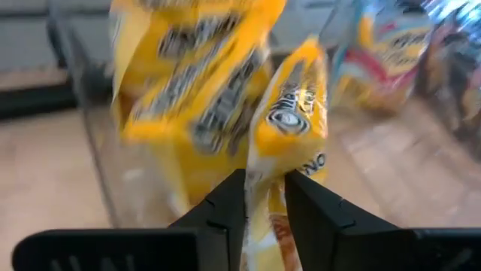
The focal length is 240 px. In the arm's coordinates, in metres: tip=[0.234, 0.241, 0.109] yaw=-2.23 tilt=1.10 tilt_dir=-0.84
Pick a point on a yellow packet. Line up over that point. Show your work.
Yellow packet: at (289, 120)
Spot straight below the gripper: (265, 180)
Gap right in the picture ≈ -0.002 m
Gap up in the picture ≈ 0.009 m
Picture right, in the arm's axes = (cos(yaw), sin(yaw)) = (cos(-2.23), sin(-2.23)) = (-0.612, -0.790)
Picture up, in the arm's axes = (-sin(yaw), cos(yaw)) = (0.790, -0.612)
Move = gap right × picture right + gap up × picture up = -0.002 × (-0.612, -0.790) + 0.009 × (0.790, -0.612) = (0.008, -0.004) m
New position = tip + move = (0.234, 0.241) + (0.008, -0.004) = (0.242, 0.237) m
Length of the move = √(0.008² + (-0.004)²) = 0.009 m
Lined up already (within 0.02 m)? 0.009 < 0.02, so yes
